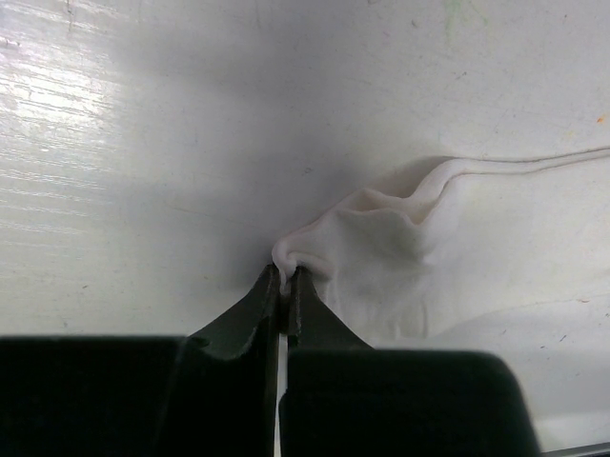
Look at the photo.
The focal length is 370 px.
Input: does the white sock seen at (419, 257) sit further than 0.4 meters away from the lens
Yes or no?
Output: No.
Input: Tell me how far into the scene pixel (438, 128) sits, measured from the camera. Report lengths in metres. Digits only.
Output: 0.135
Input: At what distance from the camera does pixel (178, 111) appear (metres)? Digits only.
Output: 0.109
